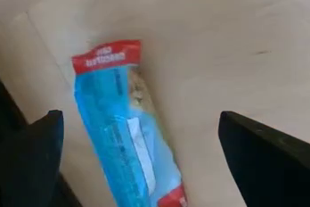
In the wrist view, how should the gripper be shifted to sit in line with the blue granola bar at (126, 137)?
left by 5 mm; down by 17 mm
How far must the end effector move forward until its tips are level with the blue granola bar at (126, 137)?
about 15 mm
